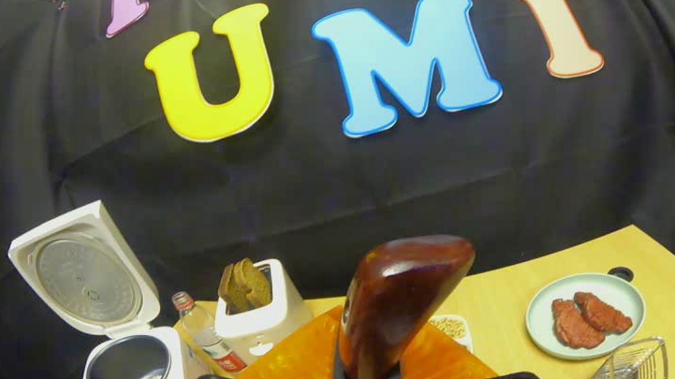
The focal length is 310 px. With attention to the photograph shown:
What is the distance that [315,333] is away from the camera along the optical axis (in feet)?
0.364

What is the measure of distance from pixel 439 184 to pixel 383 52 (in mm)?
329

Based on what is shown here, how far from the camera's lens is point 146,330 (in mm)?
364

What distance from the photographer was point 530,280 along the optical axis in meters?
0.452

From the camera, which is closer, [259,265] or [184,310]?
[184,310]

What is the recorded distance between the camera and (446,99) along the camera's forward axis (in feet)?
1.795

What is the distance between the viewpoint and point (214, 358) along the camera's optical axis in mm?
390

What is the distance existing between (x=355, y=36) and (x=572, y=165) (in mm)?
572

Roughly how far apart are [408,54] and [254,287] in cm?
55.5

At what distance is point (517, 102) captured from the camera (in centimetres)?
51.7

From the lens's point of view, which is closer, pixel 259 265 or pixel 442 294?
pixel 442 294

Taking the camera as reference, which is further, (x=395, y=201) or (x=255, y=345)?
(x=395, y=201)

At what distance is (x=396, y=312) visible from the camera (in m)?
0.069

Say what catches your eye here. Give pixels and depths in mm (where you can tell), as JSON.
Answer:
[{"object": "white toaster", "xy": [271, 327], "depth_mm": 355}, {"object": "wire chopstick holder", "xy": [628, 375]}, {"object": "dark wooden spoon", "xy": [402, 289], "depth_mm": 66}, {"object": "small bottle", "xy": [200, 327], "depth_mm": 376}]

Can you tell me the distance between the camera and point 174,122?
0.596m

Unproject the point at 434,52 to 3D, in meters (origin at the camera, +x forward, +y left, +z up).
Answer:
(0.523, -0.192, 0.313)

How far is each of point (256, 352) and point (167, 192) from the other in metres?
0.511

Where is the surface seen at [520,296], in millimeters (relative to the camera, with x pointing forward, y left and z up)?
(427, -319, -219)
